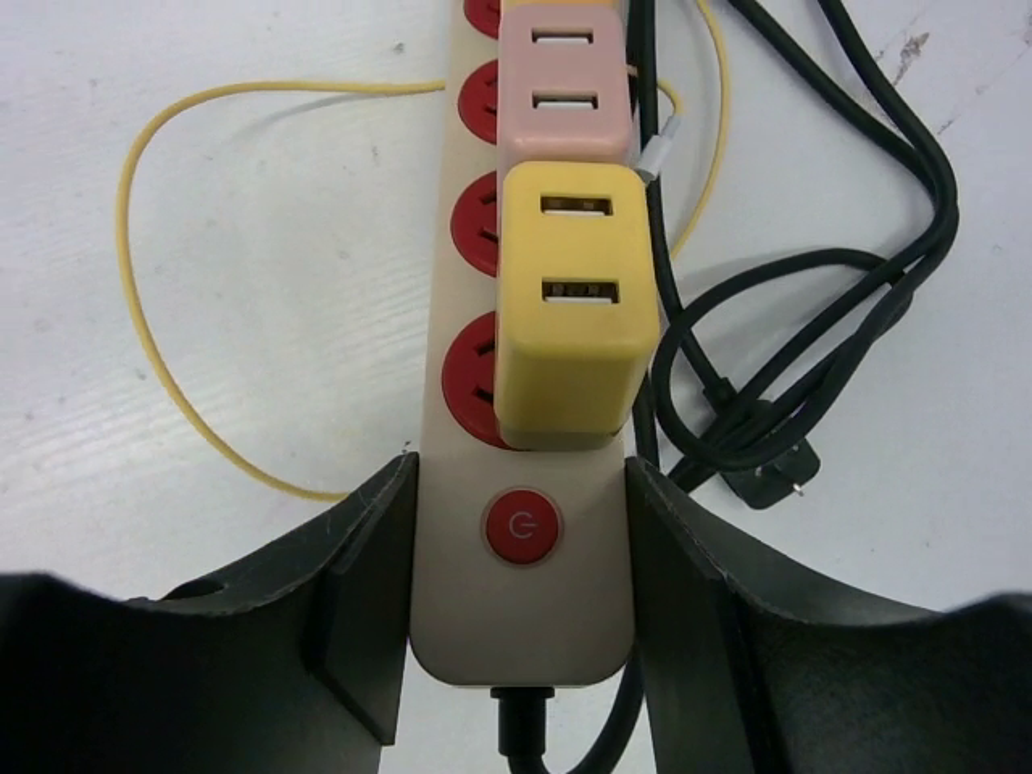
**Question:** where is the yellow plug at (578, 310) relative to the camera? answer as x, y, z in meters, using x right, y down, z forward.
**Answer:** (0.008, -0.015, 0.106)

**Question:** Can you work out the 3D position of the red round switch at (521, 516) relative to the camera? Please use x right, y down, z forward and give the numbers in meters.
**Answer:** (-0.002, 0.025, 0.133)

